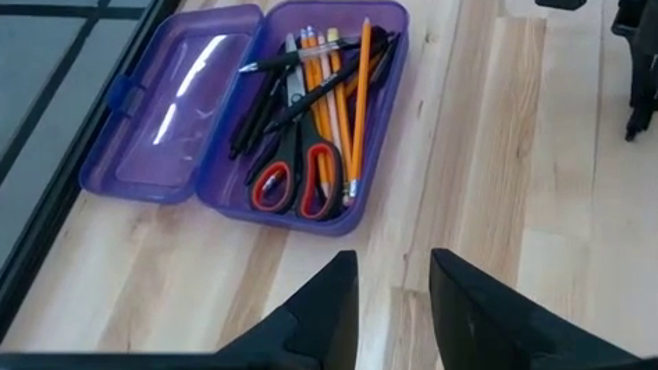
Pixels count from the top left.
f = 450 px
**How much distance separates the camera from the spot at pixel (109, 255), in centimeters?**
40.3 cm

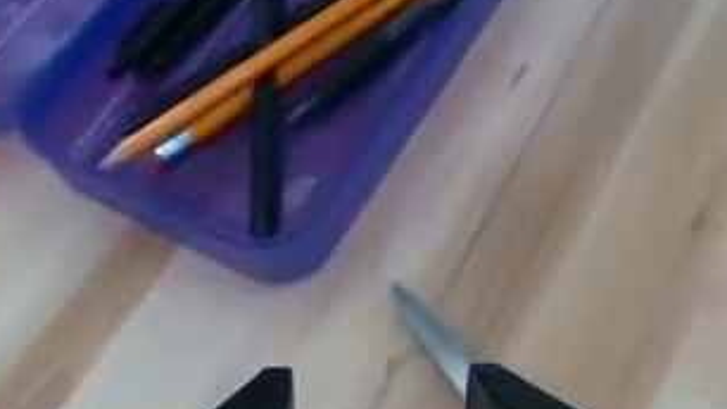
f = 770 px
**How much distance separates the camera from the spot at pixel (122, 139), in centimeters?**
32.3 cm

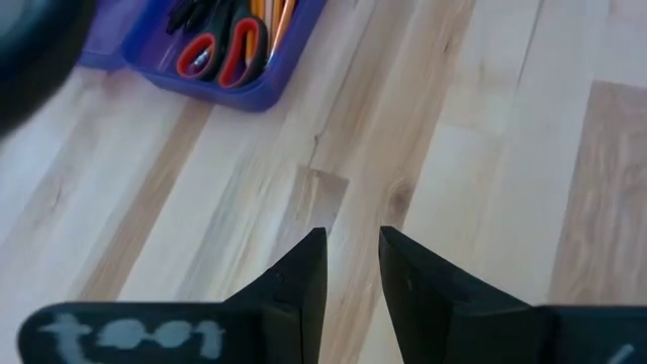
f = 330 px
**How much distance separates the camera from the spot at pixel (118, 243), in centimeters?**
25.0 cm

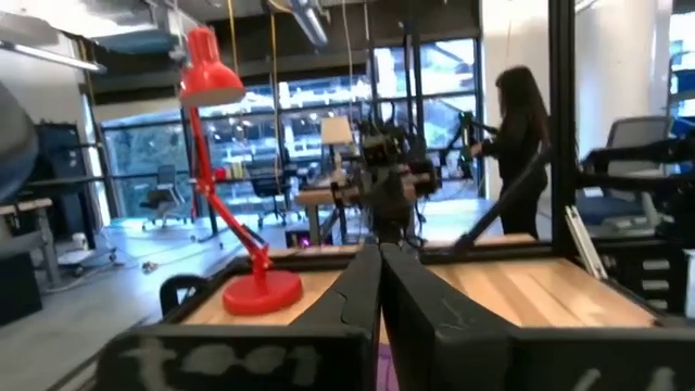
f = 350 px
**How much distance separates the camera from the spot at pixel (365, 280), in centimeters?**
7.9 cm

